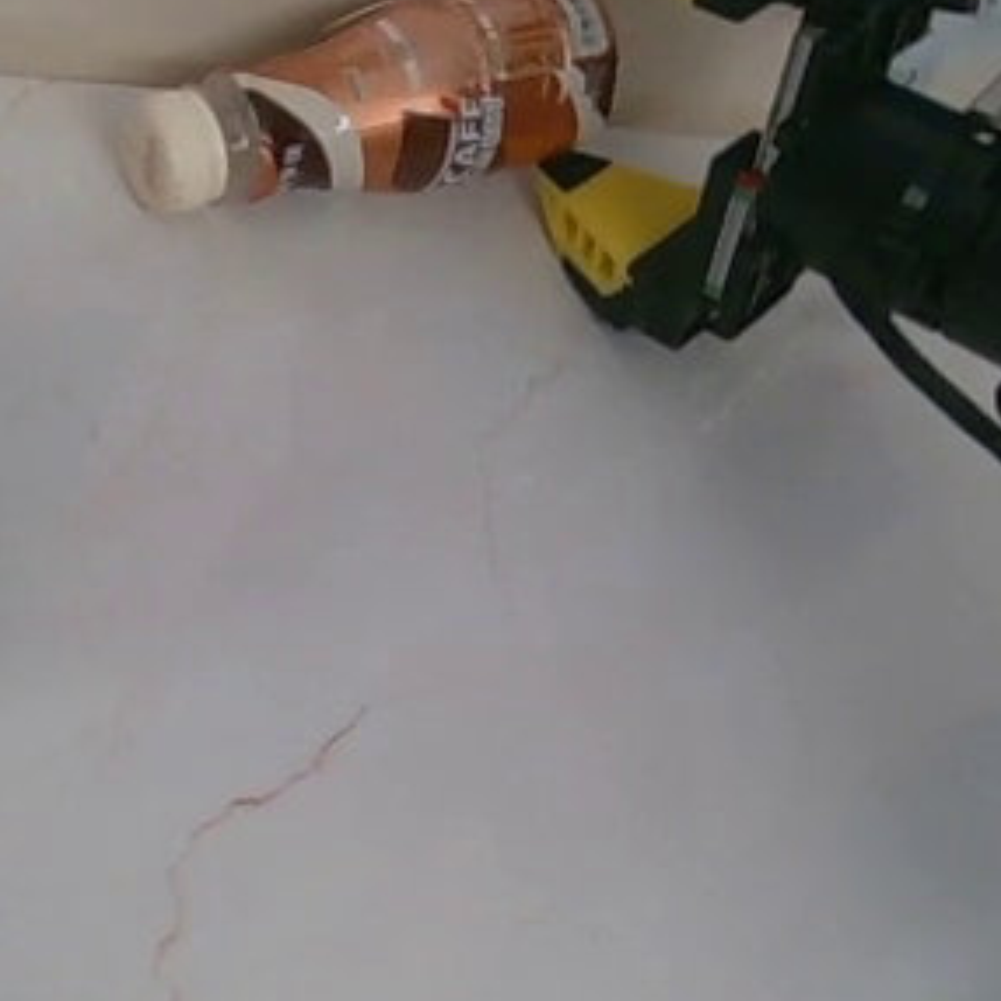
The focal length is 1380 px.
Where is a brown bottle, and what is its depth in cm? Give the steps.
Pixel: (407, 92)
Edge pixels: (348, 15), (389, 189)
Size in pixels = √((389 - 348)² + (189 - 15)²) = 179 px
Physical size ≈ 5.6 cm
Depth = focal length · physical size / size in pixels = 1380 · 5.6 / 179 = 43.2 cm
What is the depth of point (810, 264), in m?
0.401
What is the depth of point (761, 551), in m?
0.467
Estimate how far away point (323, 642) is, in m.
0.358
